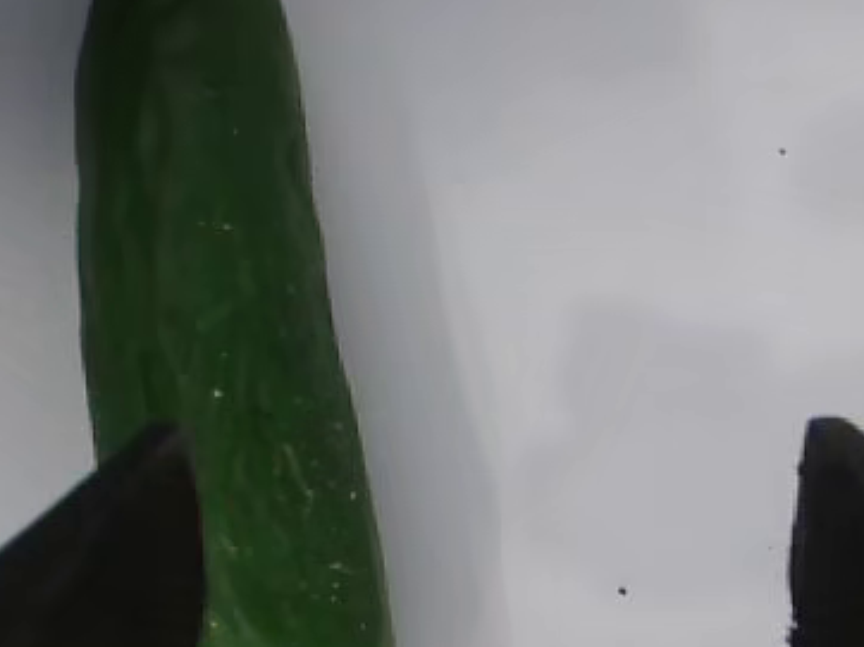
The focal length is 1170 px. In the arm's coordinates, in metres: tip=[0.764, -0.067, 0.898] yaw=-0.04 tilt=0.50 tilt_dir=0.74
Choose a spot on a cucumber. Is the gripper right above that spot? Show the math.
Cucumber: at (227, 397)
Spot straight below the gripper: (342, 391)
Error right in the image ~ -0.017 m
Error up in the image ~ 0.001 m
Image right, in the arm's axes = (cos(yaw), sin(yaw)) = (cos(-0.04), sin(-0.04)) = (0.999, -0.040)
Image up, in the arm's axes = (-sin(yaw), cos(yaw)) = (0.040, 0.999)
Move = error right * image right + error up * image up = -0.017 * (0.999, -0.040) + 0.001 * (0.040, 0.999) = (-0.017, 0.002) m
Target = tip + move = (0.764, -0.067) + (-0.017, 0.002) = (0.747, -0.065) m
Length of the move = sqrt((-0.017)**2 + 0.002**2) = 0.017 m
Lined up (within 0.02 m)? 0.017 < 0.02, so yes
